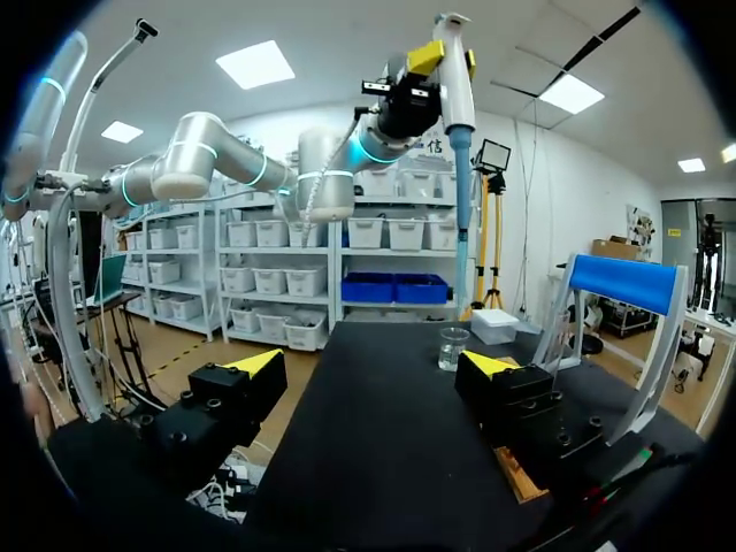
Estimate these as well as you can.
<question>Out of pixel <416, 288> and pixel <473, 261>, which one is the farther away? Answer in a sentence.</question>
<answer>It would be pixel <473, 261>.</answer>
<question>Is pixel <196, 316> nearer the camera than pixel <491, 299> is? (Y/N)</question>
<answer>N</answer>
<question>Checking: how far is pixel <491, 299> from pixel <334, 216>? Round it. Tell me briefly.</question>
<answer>7 feet</answer>
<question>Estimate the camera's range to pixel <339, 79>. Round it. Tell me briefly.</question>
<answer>Close to 6 feet.</answer>
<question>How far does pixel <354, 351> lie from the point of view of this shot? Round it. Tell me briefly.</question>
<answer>Roughly 2 feet from the viewpoint.</answer>
